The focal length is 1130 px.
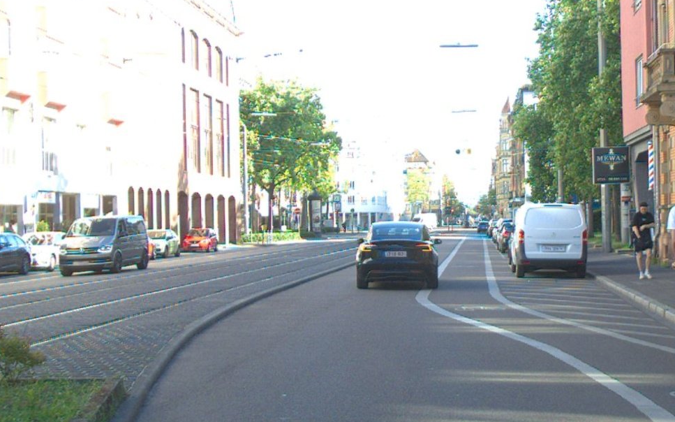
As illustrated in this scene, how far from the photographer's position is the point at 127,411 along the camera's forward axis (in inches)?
357

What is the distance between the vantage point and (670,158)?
1307 inches

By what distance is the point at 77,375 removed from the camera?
1119cm

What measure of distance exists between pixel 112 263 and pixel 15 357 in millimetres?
30030

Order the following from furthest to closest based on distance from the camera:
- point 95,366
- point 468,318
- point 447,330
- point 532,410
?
point 468,318 → point 447,330 → point 95,366 → point 532,410

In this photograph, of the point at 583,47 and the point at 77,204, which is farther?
the point at 77,204

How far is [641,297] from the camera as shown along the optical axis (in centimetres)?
2118

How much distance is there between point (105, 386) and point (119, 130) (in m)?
53.2

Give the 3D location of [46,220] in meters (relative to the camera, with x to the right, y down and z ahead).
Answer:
(-14.84, 0.46, 59.58)

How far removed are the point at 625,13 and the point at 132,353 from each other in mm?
30065

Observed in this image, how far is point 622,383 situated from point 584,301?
422 inches

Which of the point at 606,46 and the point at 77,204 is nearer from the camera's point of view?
the point at 606,46

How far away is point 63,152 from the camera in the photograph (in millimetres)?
53466

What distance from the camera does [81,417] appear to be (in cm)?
780

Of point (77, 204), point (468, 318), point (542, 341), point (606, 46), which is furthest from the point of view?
point (77, 204)

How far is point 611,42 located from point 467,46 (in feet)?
21.1

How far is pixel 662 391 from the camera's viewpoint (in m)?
10.5

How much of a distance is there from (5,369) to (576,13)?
4360 centimetres

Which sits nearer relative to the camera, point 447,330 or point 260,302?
point 447,330

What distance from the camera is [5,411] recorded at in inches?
325

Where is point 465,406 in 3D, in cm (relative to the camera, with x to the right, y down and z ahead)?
(110, 160, 961)

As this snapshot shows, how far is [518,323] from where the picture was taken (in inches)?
686

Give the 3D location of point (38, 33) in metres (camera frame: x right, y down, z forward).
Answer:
(-13.00, -7.42, 50.94)
